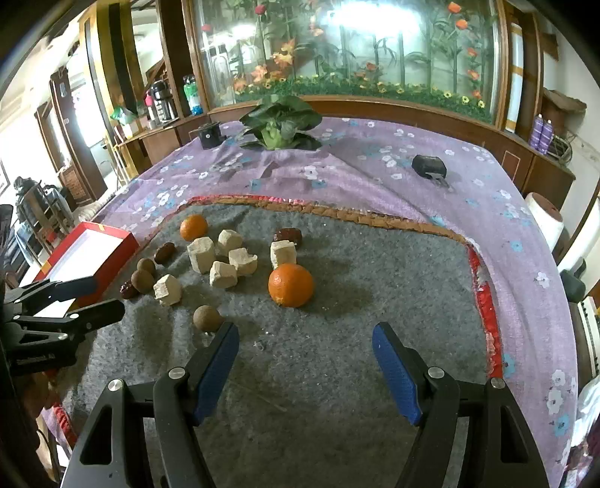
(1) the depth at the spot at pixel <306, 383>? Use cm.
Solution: 14.3cm from the camera.
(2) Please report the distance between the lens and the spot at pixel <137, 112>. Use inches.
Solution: The camera is 50.7in from the spot at pixel <137, 112>.
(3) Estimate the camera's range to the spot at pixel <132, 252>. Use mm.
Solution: 249mm.
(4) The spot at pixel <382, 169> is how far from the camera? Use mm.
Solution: About 333mm from the camera.
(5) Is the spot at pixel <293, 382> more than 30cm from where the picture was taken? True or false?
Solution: False.
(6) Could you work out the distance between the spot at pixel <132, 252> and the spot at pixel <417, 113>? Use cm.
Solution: 130.0cm or so.
